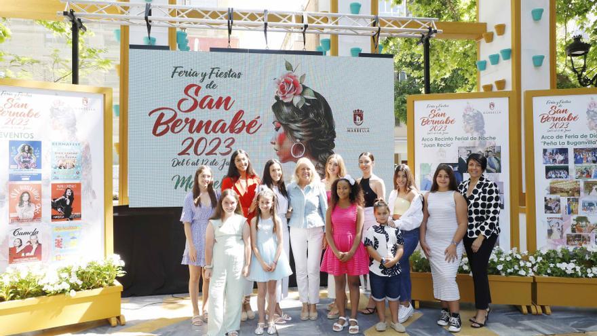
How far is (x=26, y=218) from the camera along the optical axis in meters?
4.18

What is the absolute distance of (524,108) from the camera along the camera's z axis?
5.04 m

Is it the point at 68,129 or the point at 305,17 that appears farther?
the point at 305,17

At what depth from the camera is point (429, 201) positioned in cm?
431

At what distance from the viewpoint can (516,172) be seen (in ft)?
16.5

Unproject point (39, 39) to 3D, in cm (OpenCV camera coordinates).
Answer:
(-754, -374, 1250)

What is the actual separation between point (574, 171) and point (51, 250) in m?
5.68

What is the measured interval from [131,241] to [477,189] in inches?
166

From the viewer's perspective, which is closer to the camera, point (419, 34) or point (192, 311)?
point (192, 311)

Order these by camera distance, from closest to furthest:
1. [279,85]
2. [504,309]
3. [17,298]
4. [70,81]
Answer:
[17,298] < [504,309] < [279,85] < [70,81]

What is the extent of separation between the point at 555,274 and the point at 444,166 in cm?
178

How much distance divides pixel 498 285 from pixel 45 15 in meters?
6.88

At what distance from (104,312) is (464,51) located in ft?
34.5

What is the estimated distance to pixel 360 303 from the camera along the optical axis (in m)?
5.11

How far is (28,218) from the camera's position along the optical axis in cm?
419

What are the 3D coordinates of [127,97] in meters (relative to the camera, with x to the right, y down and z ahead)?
(-2.49, -1.03, 6.27)

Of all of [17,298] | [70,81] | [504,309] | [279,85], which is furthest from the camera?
[70,81]

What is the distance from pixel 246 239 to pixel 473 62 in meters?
9.64

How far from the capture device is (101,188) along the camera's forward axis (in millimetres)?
4570

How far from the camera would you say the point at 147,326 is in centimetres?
441

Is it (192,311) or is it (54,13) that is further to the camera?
(54,13)

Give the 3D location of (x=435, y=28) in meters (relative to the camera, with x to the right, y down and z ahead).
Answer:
(1.93, -1.96, 6.06)

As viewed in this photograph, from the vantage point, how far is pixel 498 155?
5.11 meters
